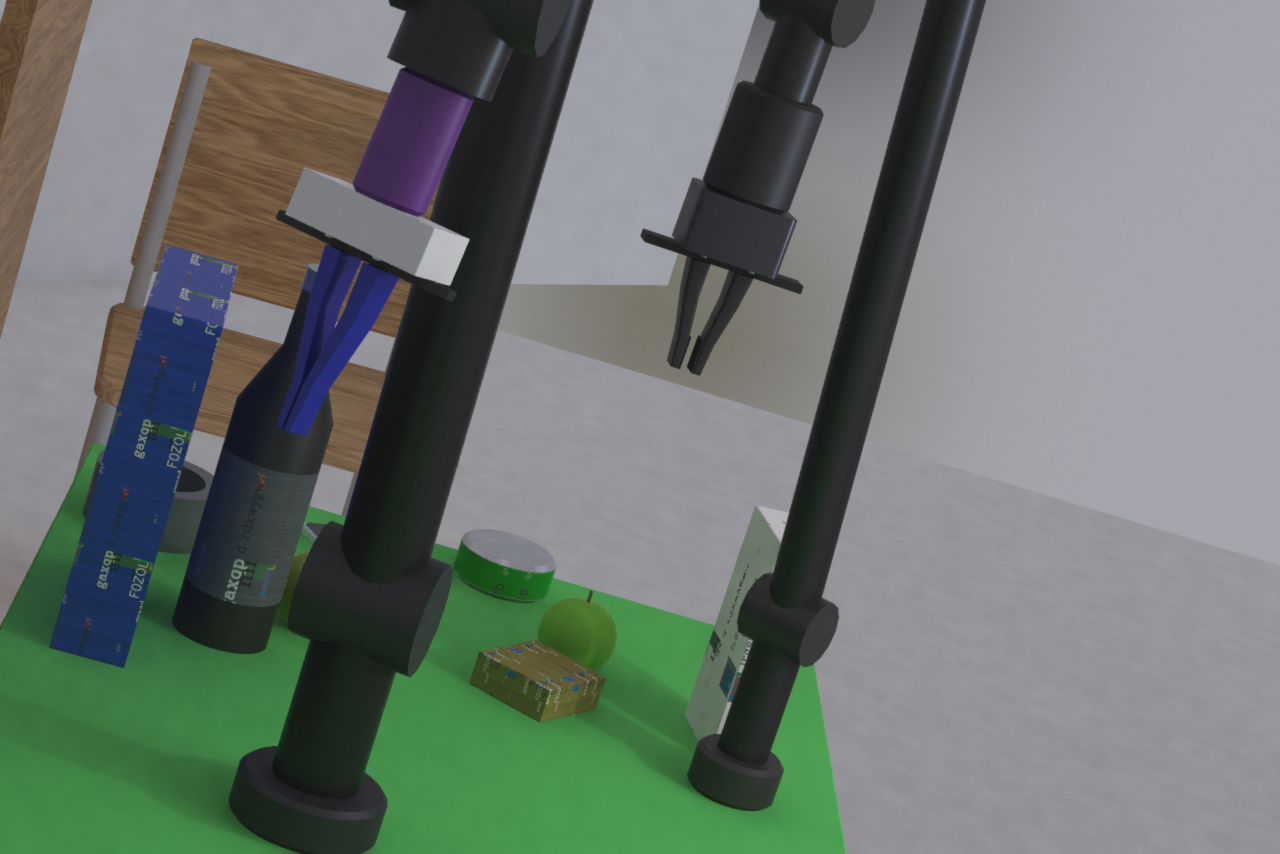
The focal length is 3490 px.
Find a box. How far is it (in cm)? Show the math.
Position in the image: (144, 456)
Endpoints: (87, 657), (201, 255)
Size in pixels = √((201 - 87)² + (657 - 255)²) = 418 px
True size ≈ 31.8 cm
Depth = focal length × true size / size in pixels = 3490 × 31.8 / 418 = 265.5 cm
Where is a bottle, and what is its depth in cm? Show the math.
Position in the image: (254, 509)
Endpoints: (223, 443), (318, 471)
Size in pixels = √((318 - 223)² + (471 - 443)²) = 99 px
True size ≈ 7.5 cm
Depth = focal length × true size / size in pixels = 3490 × 7.5 / 99 = 264.4 cm
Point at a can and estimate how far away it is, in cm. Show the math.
Position in the image: (504, 566)
Endpoints: (458, 551), (551, 580)
Size in pixels = √((551 - 458)² + (580 - 551)²) = 97 px
True size ≈ 8.3 cm
Depth = focal length × true size / size in pixels = 3490 × 8.3 / 97 = 298.6 cm
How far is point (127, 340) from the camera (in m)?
4.73
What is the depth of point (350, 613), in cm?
231.5
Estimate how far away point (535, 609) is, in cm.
297.7
